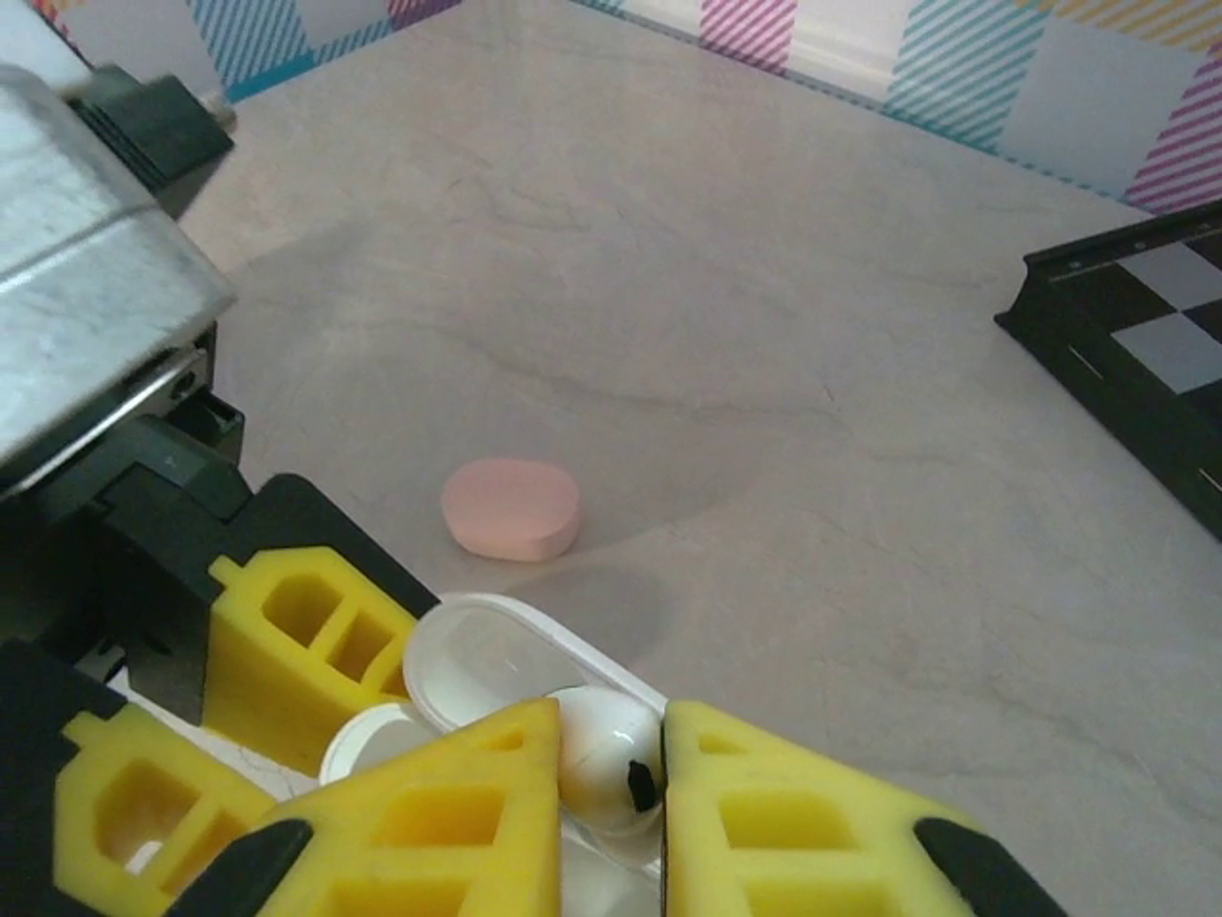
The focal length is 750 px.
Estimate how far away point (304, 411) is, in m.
0.386
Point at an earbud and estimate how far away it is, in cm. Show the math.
Location: (608, 730)
Edges: (605, 689), (612, 834)
Size in pixels = √((612 − 605)² + (834 − 689)²) = 145 px
Actual size ≈ 1.6 cm
Distance from the camera = focal length × actual size / size in pixels = 750 × 1.6 / 145 = 8.3 cm
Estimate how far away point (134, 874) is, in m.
0.089
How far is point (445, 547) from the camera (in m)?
0.334
